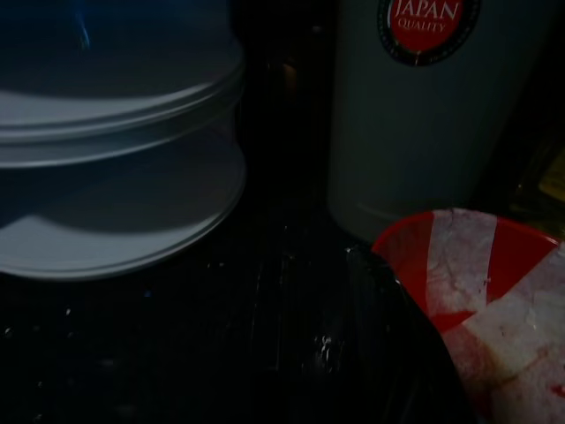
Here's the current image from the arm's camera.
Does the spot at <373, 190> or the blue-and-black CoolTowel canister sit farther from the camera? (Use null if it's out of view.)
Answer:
null
